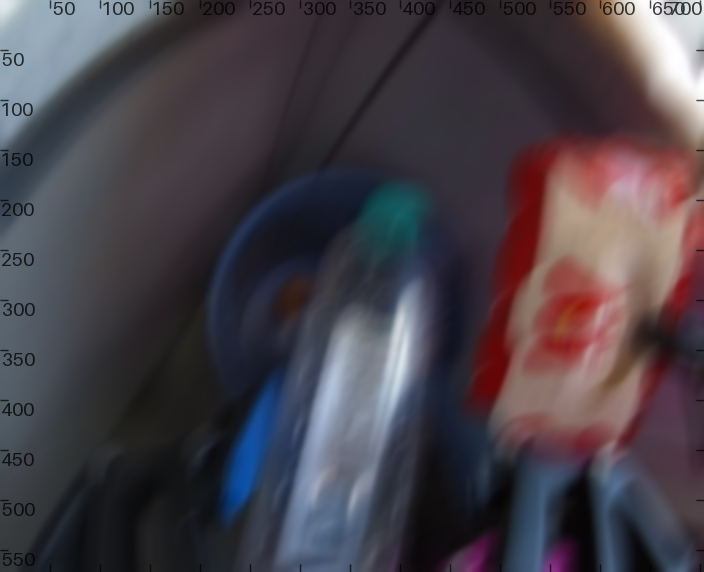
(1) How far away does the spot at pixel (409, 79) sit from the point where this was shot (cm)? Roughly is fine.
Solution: 22 centimeters
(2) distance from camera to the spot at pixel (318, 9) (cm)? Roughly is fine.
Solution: 15 centimeters
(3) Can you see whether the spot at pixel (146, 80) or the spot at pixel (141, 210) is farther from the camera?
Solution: The spot at pixel (141, 210)
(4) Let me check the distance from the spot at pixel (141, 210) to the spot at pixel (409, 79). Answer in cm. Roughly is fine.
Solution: 21 centimeters
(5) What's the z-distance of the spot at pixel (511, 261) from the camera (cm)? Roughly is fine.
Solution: 14 centimeters
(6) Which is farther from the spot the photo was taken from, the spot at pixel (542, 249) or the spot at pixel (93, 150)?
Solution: The spot at pixel (542, 249)
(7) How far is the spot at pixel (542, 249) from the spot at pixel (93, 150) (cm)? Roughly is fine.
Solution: 19 centimeters
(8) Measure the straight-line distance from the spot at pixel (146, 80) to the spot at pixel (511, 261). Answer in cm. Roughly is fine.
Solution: 17 centimeters
